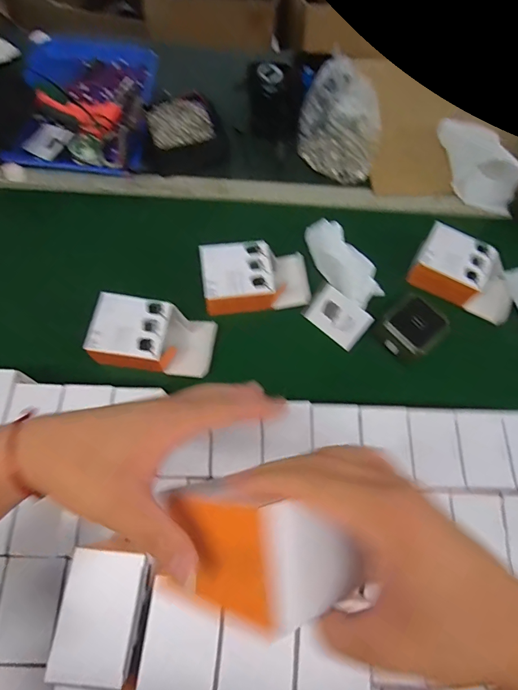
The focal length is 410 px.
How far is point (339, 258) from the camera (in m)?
0.658
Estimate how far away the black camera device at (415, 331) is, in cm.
68.3
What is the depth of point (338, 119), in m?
0.761
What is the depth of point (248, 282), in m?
0.671
